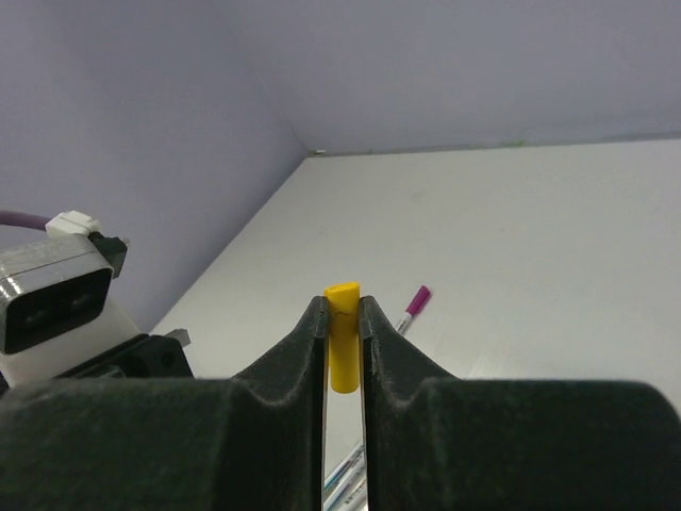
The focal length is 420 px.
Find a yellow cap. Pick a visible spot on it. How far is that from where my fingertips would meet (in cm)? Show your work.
Where the fingertips would meet: pixel (344, 305), depth ≈ 15.0 cm
Yellow cap: pixel (344, 295), depth ≈ 14.4 cm
Forward = object depth − fingertip depth = 14.4 − 15.0 = -0.6 cm
Right of the fingertips ≈ 0.0 cm
Down from the fingertips ≈ -0.4 cm
Distance = √(forward² + right² + down²) = √((-0.6)² + 0.0² + (-0.4)²) = 0.7 cm
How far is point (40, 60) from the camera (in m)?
0.62
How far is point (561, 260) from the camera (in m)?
0.46
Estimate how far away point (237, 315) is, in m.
0.67
